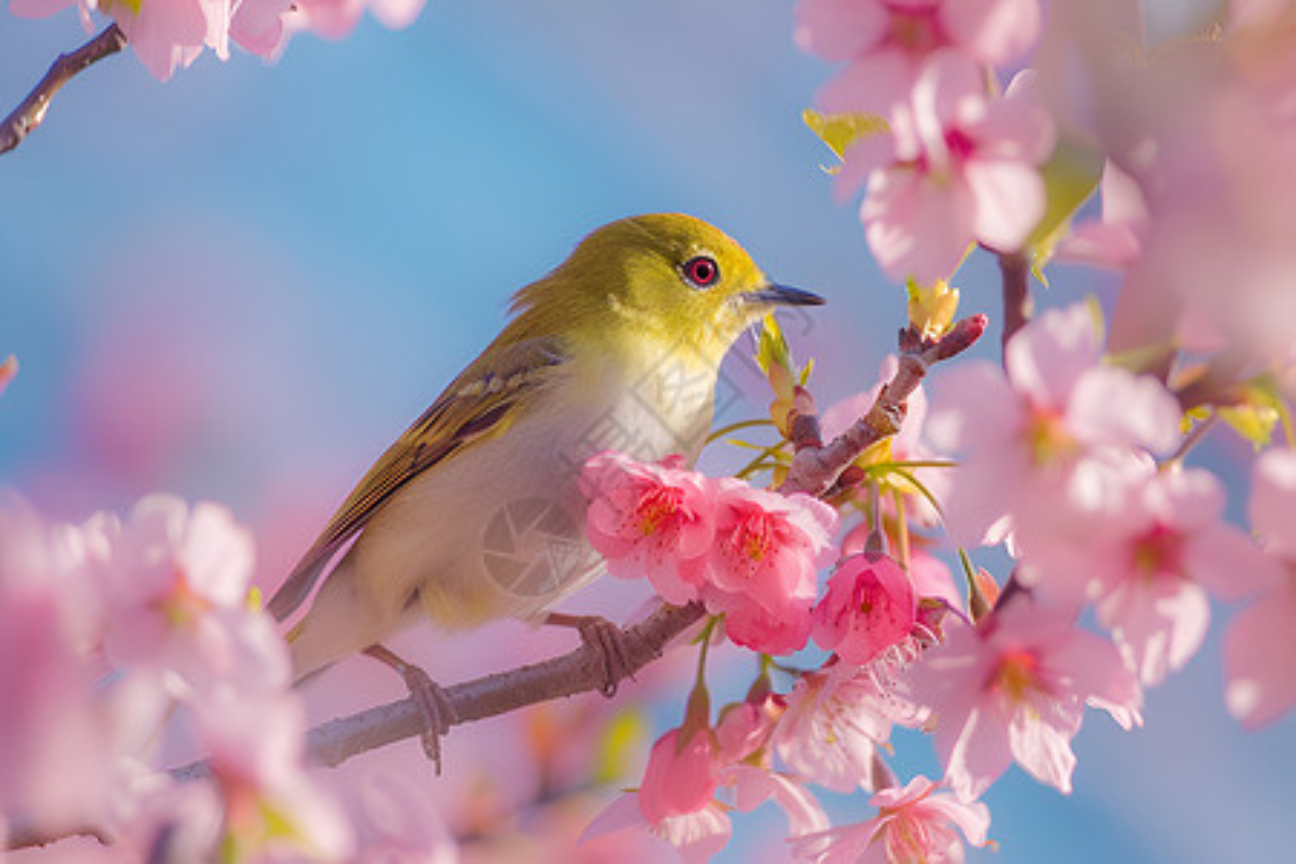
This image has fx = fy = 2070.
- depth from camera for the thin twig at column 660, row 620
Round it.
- 0.35 m
